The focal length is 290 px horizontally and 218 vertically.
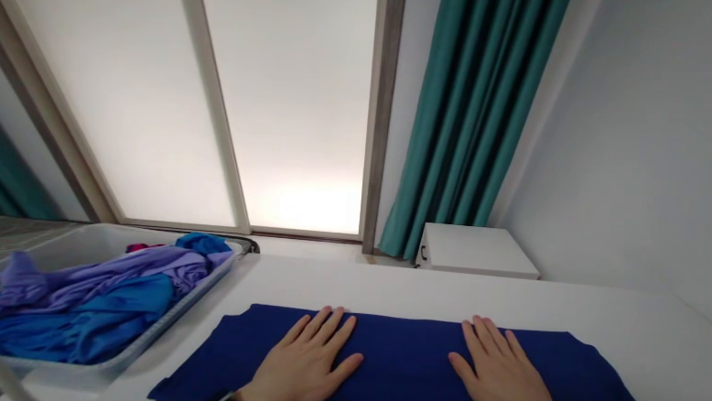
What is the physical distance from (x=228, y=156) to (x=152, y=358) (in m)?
1.554

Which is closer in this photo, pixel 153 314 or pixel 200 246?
pixel 153 314

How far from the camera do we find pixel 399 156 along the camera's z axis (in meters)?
1.337

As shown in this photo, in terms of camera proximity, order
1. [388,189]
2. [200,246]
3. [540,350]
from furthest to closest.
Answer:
[388,189], [200,246], [540,350]

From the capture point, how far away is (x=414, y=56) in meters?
1.098

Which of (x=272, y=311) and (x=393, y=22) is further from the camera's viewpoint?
(x=393, y=22)

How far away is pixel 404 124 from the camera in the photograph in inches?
48.24

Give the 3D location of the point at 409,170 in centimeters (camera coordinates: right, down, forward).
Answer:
(25.3, -18.2, 131.6)

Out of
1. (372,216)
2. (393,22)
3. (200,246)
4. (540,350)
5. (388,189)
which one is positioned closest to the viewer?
(540,350)

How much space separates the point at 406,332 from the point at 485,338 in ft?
0.391

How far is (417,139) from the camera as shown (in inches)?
48.00

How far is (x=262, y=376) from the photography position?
0.335 meters

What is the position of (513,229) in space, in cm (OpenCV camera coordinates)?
(83.8, 20.5, 143.4)

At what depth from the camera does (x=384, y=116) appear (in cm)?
130.9

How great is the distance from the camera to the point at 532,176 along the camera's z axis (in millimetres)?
1285

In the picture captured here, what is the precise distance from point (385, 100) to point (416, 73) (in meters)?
0.201

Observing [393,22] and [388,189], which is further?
[388,189]

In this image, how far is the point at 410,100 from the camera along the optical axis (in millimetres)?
1174

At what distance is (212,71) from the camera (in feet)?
4.640

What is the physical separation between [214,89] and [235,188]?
2.477ft

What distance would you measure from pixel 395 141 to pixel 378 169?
20.9cm

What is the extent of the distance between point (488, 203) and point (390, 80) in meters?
0.859

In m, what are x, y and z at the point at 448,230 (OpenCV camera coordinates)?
(0.443, 0.192, 1.316)
